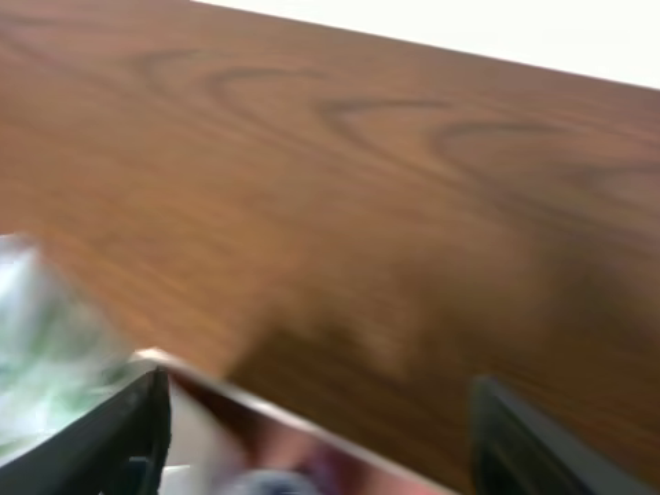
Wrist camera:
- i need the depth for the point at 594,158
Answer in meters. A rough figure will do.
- 0.33 m
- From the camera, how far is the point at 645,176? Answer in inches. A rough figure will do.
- 12 in
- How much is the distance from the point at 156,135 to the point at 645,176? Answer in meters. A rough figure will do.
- 0.38 m
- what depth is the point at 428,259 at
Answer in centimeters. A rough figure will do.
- 30 cm
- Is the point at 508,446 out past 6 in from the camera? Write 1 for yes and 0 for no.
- 0
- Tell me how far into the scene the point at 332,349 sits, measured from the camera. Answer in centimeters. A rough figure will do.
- 27 cm
